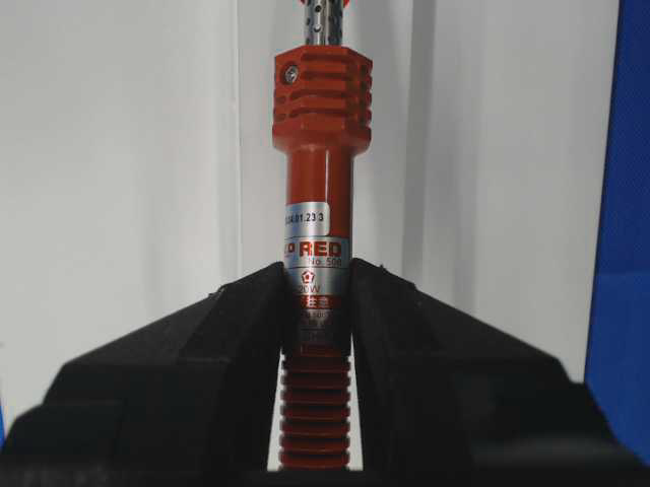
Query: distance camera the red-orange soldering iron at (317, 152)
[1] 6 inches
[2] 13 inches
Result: 1
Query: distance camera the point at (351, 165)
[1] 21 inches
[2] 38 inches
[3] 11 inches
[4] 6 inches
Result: 4
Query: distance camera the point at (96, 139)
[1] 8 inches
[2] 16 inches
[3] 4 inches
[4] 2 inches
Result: 1
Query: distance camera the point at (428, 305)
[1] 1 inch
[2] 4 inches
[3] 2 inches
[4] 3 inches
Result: 2
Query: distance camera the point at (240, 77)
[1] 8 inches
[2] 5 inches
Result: 1
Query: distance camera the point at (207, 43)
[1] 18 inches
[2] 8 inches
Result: 2
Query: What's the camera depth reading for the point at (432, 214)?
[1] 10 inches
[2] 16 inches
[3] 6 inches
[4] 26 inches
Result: 1
